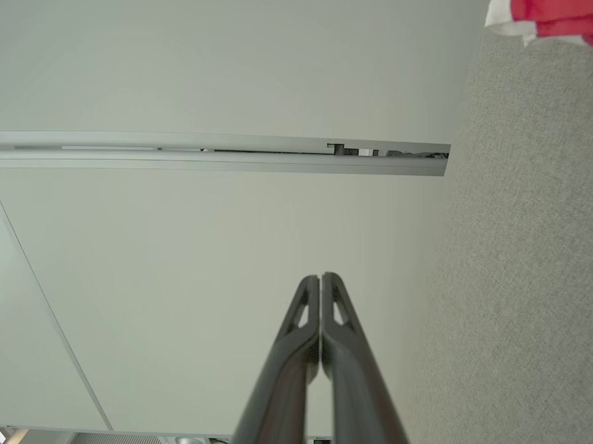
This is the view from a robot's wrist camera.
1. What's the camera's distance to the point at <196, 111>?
about 0.667 meters
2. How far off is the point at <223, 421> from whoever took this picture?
about 1.011 meters
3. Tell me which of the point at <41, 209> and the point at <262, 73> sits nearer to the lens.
the point at <262, 73>
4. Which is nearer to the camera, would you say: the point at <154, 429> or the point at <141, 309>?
the point at <141, 309>
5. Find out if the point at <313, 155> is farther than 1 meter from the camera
nope
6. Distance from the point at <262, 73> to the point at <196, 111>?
about 0.148 meters
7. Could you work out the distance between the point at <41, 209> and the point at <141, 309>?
about 0.316 meters
